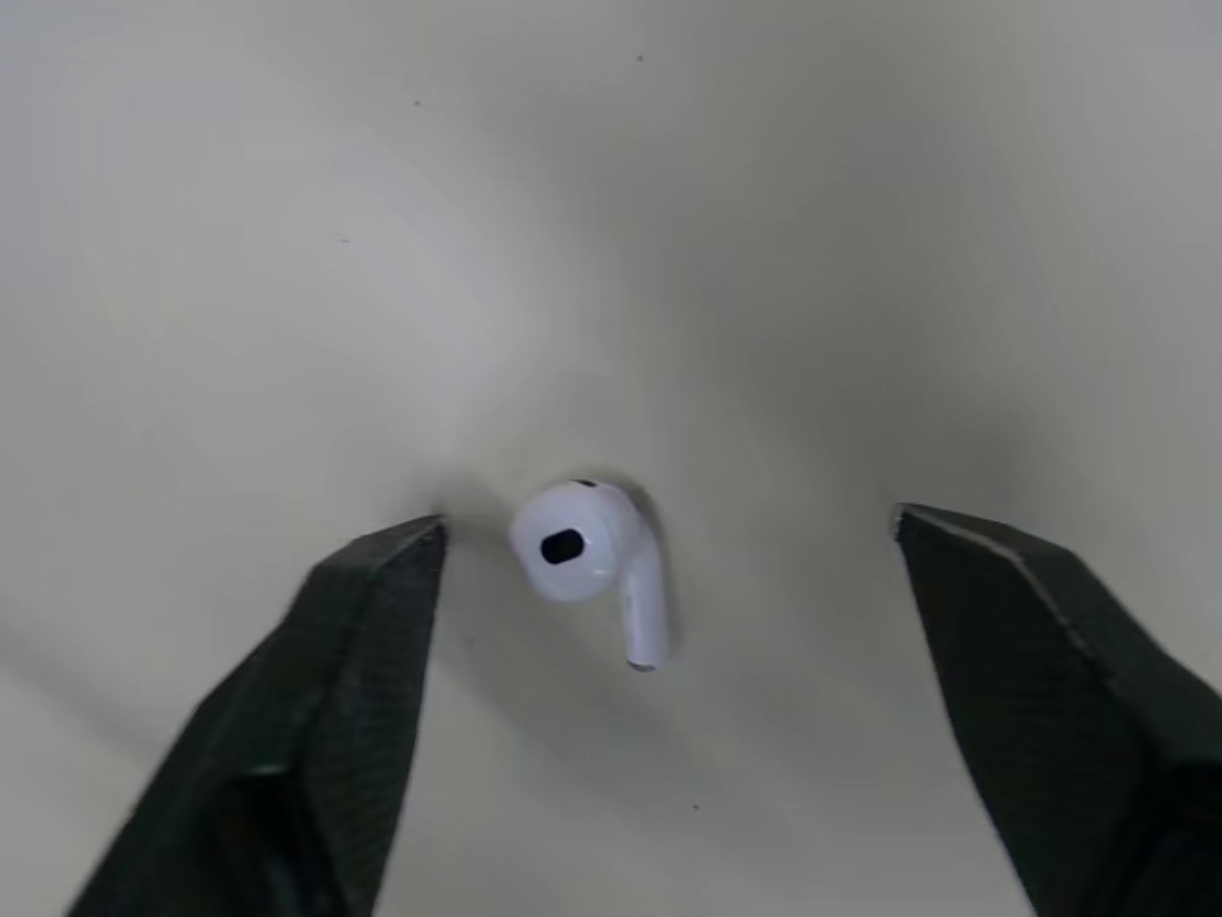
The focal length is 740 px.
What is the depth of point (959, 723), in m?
0.084
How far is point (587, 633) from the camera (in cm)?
12.2
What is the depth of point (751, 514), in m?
0.116
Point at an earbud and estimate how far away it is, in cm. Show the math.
Pixel: (579, 535)
Edges: (576, 601), (649, 528)
Size in pixels = √((649 - 576)² + (601 - 528)²) = 103 px
Actual size ≈ 1.6 cm
Distance from the camera = focal length · actual size / size in pixels = 740 · 1.6 / 103 = 11.5 cm
